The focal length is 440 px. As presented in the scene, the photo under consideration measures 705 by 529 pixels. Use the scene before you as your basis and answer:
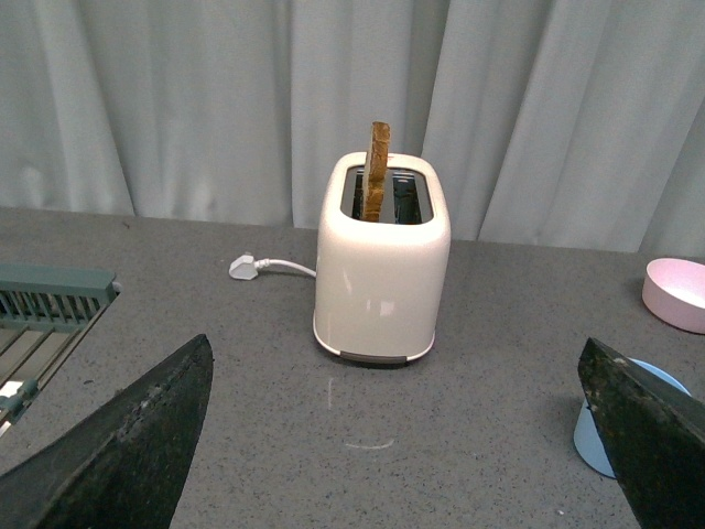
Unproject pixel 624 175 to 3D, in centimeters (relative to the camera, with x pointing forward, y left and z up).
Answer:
(64.9, -40.5, 14.2)

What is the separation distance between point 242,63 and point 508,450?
58.0cm

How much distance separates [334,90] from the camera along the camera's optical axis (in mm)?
623

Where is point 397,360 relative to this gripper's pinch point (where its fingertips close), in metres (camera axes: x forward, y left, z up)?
(0.368, -0.038, -0.078)

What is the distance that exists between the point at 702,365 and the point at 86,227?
88.8 centimetres

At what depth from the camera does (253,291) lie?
23.00 inches

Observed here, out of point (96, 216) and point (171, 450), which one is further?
point (96, 216)

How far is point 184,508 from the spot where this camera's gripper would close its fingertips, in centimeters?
33.1

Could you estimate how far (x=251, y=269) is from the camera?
0.600 metres

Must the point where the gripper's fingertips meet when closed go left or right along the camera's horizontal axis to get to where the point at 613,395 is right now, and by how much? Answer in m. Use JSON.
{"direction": "right", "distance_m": 0.042}

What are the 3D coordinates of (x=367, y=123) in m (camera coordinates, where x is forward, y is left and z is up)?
(0.634, -0.022, 0.212)

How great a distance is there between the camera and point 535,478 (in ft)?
1.257

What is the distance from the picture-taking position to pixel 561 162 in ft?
2.087

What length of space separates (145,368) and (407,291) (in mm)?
288

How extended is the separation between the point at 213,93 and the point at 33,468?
0.658 meters

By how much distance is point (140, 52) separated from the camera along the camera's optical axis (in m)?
0.623

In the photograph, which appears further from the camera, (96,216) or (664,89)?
(96,216)

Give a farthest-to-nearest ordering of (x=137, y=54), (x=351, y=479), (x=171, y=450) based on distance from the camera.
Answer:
(x=137, y=54), (x=351, y=479), (x=171, y=450)

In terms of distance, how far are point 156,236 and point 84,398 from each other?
0.329 metres

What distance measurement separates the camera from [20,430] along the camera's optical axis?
39.7 cm

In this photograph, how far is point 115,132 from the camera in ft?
2.259

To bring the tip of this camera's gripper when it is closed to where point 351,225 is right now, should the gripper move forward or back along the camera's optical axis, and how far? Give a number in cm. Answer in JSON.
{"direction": "forward", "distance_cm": 30.0}

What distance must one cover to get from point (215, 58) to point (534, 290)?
21.69 inches

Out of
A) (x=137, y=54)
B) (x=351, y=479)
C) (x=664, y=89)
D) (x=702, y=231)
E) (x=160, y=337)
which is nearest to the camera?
(x=351, y=479)

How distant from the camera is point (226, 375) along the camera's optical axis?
46.2cm

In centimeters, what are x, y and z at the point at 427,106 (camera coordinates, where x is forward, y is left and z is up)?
(63.7, -11.0, 23.9)
